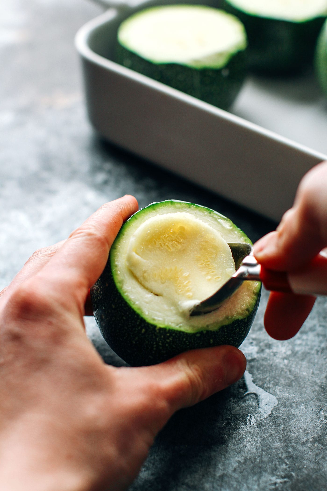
Quick one: is the round zucchini @ (170, 284) under 44 millimetres wide?
no
What's the end-to-end length of the zucchini in baking dish @ (187, 50)? Answer in mm. A rough figure will do. Answer in a sentence.
Tip to tip, the zucchini in baking dish @ (187, 50) measures about 92 millimetres.
Ranking the round zucchini @ (170, 284) and the zucchini in baking dish @ (187, 50) by distance from the camera, which comes out farther? Answer in a sentence.
Of the round zucchini @ (170, 284) and the zucchini in baking dish @ (187, 50), the more distant from the viewpoint is the zucchini in baking dish.
